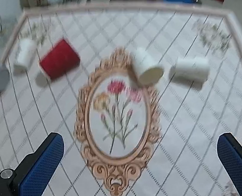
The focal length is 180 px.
which is nearer, the patterned tablecloth at (172, 132) or the white cup at (24, 53)
Return JSON. Answer: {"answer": "patterned tablecloth"}
How far into the scene is the spot at (148, 27), counting from the camera, in cm? A rough figure will do. Return JSON. Answer: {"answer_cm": 59}
Tell me how far into the scene the red cup at (59, 58) sits, measured from the camera. I need it in cm. A rough figure will do. Return JSON. Answer: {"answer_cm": 47}
Tell me how far into the scene the spot at (52, 104) sits, measured from the camera. I need it in cm. A rough figure will do. Return JSON. Answer: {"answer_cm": 48}
Tell me the distance from the viewpoint to the spot at (118, 140). I need it in cm. A rough figure will do. Return JSON. Answer: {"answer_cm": 44}
What's the z-distance of the spot at (216, 127) from the camera, in cm? A rough figure will do. Return JSON. Answer: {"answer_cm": 43}
What is the depth value of the spot at (189, 135), in cm? A rough figure will do. Return JSON. Answer: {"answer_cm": 43}
